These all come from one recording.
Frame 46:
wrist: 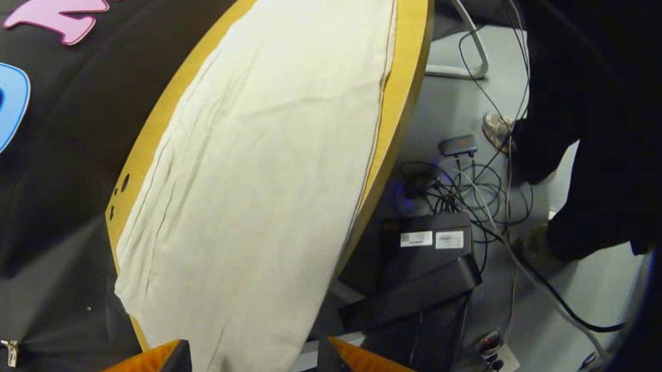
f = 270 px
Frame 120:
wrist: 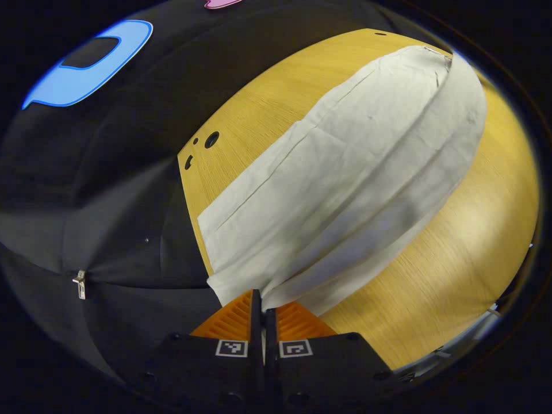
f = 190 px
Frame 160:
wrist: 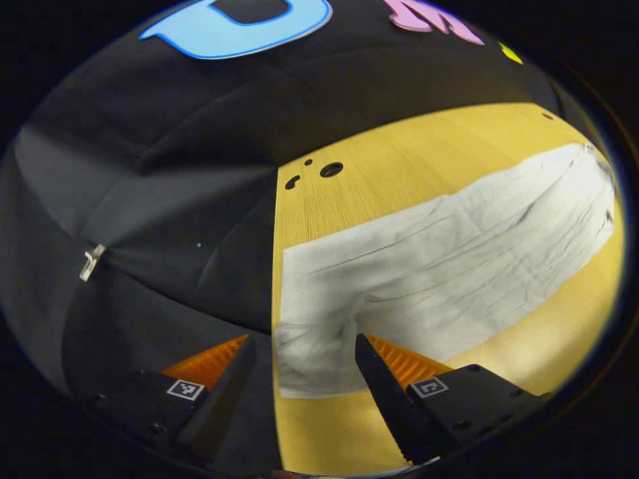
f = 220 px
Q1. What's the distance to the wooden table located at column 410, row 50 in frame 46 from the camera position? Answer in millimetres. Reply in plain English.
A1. Looks like 184 mm.

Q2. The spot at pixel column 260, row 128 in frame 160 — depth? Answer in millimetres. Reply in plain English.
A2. Looks like 409 mm.

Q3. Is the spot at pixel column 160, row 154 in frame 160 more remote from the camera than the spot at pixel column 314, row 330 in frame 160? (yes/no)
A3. Yes.

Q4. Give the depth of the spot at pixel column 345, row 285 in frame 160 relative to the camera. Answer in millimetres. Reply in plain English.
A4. 237 mm.

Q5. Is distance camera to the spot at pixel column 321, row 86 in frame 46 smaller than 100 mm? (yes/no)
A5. No.

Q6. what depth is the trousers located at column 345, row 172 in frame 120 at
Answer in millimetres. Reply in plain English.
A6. Somewhere near 196 mm.

